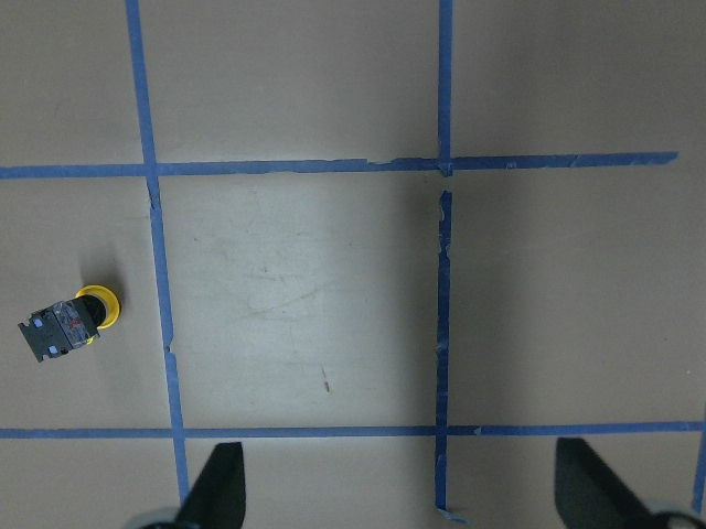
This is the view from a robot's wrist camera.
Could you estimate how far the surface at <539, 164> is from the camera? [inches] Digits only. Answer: 16.2
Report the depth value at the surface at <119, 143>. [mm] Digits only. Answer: 414
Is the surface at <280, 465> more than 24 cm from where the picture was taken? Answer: yes
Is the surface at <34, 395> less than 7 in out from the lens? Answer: no
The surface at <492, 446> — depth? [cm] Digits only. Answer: 46.9
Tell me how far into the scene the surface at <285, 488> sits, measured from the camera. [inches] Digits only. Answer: 18.9
